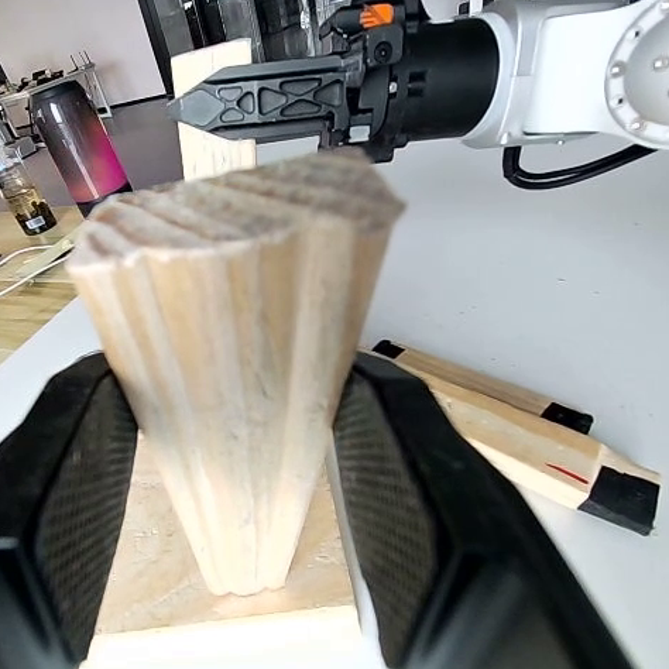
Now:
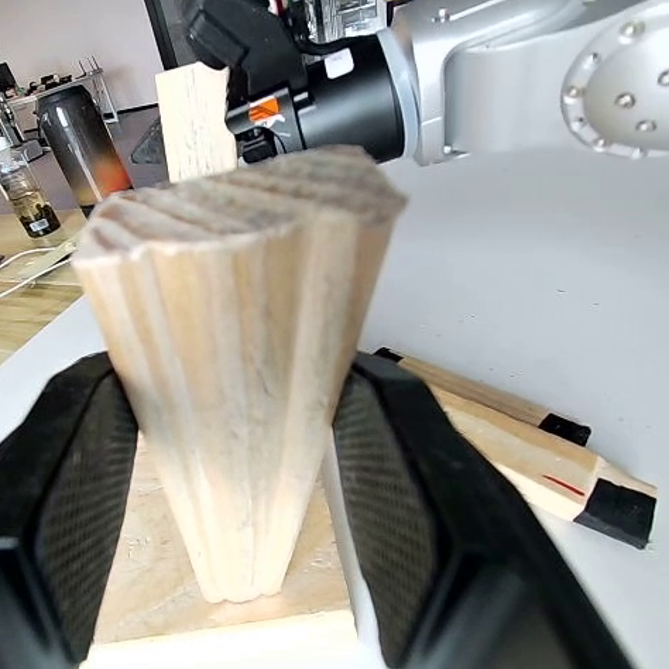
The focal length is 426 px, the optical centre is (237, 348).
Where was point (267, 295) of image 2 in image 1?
moved
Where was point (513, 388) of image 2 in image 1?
[514, 378]
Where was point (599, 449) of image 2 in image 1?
[601, 437]
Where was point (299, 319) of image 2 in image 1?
moved
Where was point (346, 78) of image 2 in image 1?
moved
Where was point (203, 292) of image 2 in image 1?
moved
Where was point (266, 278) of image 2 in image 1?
moved
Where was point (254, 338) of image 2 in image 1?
moved
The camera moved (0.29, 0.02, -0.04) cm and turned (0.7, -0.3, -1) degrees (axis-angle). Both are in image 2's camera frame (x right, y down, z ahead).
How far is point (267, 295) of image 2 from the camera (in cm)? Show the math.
In image 1: it moved, so can't triangulate
Estimated depth ~ 6.6 cm
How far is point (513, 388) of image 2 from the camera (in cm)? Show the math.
In image 1: (514, 378)
Lens distortion: small
Without the rotation = (514, 378) rotated by (-0.7, 0.3, 1) degrees = (517, 388)
Disparity in x = 517 - 513 = 4 px, too small to triangulate
Estimated depth ~ 28.1 cm
